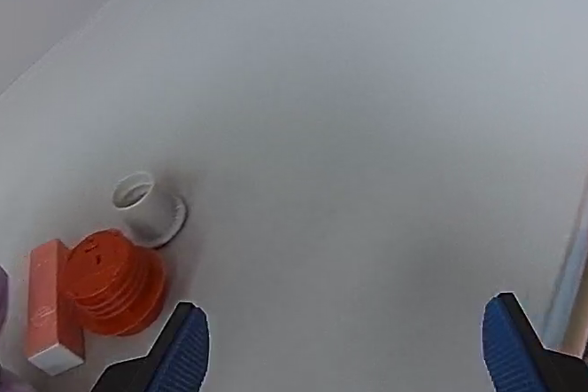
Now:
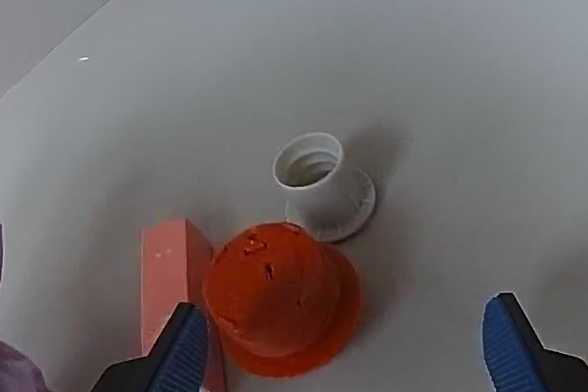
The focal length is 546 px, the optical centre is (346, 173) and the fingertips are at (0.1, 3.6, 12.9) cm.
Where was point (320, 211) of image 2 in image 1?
[140, 224]
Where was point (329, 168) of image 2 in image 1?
[144, 192]
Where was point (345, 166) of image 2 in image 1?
[157, 190]
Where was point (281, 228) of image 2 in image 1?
[105, 232]
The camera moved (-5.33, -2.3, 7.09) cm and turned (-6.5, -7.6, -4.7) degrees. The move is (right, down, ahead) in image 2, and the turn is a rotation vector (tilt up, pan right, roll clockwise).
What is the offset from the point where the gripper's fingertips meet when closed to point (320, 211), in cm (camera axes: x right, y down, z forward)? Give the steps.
Same point in image 1: (140, 224)
Lens distortion: too large to triangulate
Depth by eye ~ 17.6 cm
Right of the camera = (x - centre x) * depth / focal length = (320 - 346) * 17.6 / 546 = -0.8 cm
Down from the camera = (y - centre y) * depth / focal length = (211 - 173) * 17.6 / 546 = 1.2 cm
Offset = (right, down, depth) - fingertips = (-0.8, 1.2, 17.6) - (0.1, 3.6, 12.9) = (-0.9, -2.4, 4.7) cm
Between the fingers? no
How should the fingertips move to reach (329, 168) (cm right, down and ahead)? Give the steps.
Same point in image 1: (144, 192)
Lens distortion: too large to triangulate
Depth by eye ~ 18.1 cm
Right of the camera = (x - centre x) * depth / focal length = (329 - 346) * 18.1 / 546 = -0.6 cm
Down from the camera = (y - centre y) * depth / focal length = (168 - 173) * 18.1 / 546 = -0.2 cm
Offset = (right, down, depth) - fingertips = (-0.6, -0.2, 18.1) - (0.1, 3.6, 12.9) = (-0.7, -3.8, 5.2) cm
Between the fingers? no
